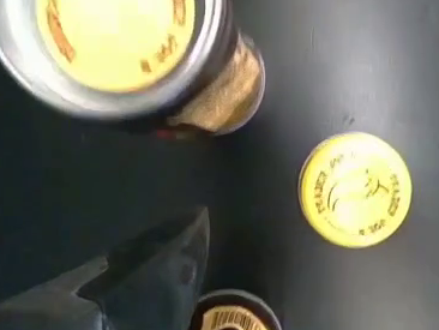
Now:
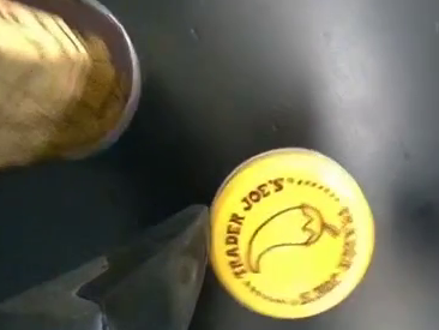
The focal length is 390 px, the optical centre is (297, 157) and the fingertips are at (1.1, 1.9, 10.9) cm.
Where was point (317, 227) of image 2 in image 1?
[374, 186]
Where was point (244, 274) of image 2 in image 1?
[324, 211]
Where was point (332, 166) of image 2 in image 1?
[385, 145]
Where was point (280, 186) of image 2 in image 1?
[350, 156]
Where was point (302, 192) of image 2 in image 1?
[366, 161]
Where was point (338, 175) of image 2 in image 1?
[390, 152]
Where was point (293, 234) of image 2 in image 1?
[358, 189]
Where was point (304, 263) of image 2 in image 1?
[363, 208]
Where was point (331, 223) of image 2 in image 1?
[384, 184]
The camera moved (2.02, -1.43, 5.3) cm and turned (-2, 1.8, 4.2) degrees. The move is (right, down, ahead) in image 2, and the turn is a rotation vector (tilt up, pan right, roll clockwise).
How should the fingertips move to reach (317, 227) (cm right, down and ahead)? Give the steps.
Match in image 1: (374, 186)
Lens distortion: small
Corrected for the turn = (374, 186) rotated by (2, -1.8, -4.2) degrees = (363, 167)
Shift in y = 167 − 227 = -60 px
Pixels from centre = 167 − 157 = 10 px
Depth = (focal length × move down − pixels from centre × move ahead) / shift = (390 × (-1.43) − 10 × 5.3) / (-60) = (-557.7 − 53) / (-60) = -610.7 / (-60) = 10.2 cm
Right of the camera = (x − centre x) × depth / focal length = (317 − 297) × 10.2 / 390 = 0.5 cm
Down from the camera = (y − centre y) × depth / focal length = (227 − 157) × 10.2 / 390 = 1.8 cm
From the fingertips = (right, down, depth) − fingertips = (0.5, 1.8, 10.2) − (1.1, 1.9, 10.9) = (-0.6, -0.1, -0.7) cm
Would closing now pinch that exact spot? yes
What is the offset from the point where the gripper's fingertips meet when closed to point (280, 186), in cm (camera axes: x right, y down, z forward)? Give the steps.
Match in image 1: (350, 156)
Lens distortion: small
Corrected for the turn = (350, 156) rotated by (2, -1.8, -4.2) degrees = (337, 139)
Shift in x = 337 − 280 = 57 px
Pixels from centre = 337 − 297 = 40 px
Depth = (focal length × move right − pixels from centre × move ahead) / shift = (390 × 2.02 − 40 × 5.3) / 57 = (787.8 − 212) / 57 = 575.8 / 57 = 10.1 cm
Right of the camera = (x − centre x) × depth / focal length = (280 − 297) × 10.1 / 390 = -0.4 cm
Down from the camera = (y − centre y) × depth / focal length = (186 − 157) × 10.1 / 390 = 0.8 cm
From the fingertips = (right, down, depth) − fingertips = (-0.4, 0.8, 10.1) − (1.1, 1.9, 10.9) = (-1.5, -1.1, -0.8) cm
Would closing now pinch that exact spot? maybe
